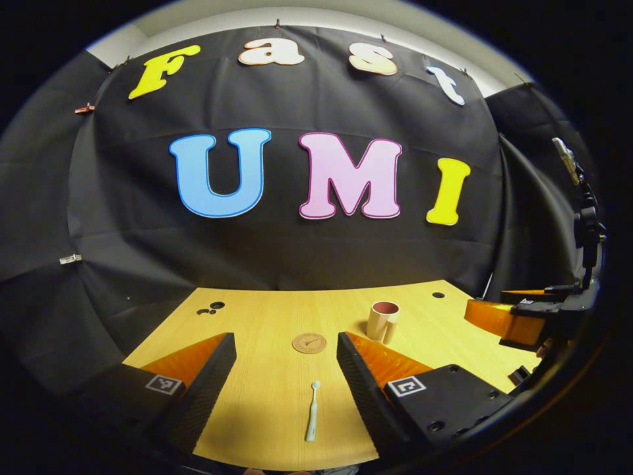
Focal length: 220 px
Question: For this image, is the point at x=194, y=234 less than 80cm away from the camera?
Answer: Yep

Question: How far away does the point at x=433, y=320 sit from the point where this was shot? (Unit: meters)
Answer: 0.551m

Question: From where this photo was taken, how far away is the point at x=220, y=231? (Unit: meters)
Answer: 0.639m

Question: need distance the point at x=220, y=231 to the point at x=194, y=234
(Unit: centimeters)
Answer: 9.5cm

